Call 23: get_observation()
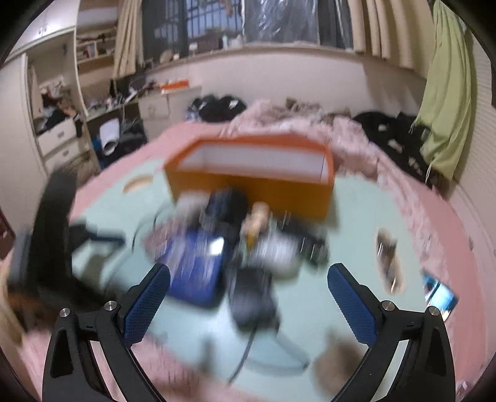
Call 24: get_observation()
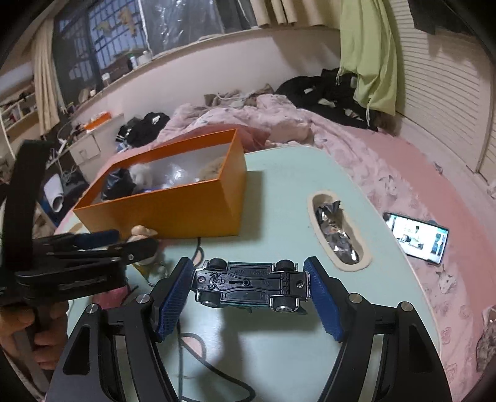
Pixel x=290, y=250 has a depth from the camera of 0.177 m.
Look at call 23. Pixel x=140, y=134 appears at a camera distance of 1.550 m.
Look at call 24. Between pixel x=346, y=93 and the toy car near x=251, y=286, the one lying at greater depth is pixel x=346, y=93.
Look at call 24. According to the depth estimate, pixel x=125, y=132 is 1.192 m from the camera.
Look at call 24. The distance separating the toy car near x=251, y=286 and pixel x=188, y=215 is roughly 0.108 m.
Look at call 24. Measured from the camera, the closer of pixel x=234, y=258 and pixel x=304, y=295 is pixel x=304, y=295.
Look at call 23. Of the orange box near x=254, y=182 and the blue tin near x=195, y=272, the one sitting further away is the orange box.
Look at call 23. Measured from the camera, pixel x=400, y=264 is 0.153 m away.
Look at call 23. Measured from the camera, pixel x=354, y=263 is 0.177 m away.
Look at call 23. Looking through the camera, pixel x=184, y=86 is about 1.346 m away.
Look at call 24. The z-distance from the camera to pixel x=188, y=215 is 0.186 m.
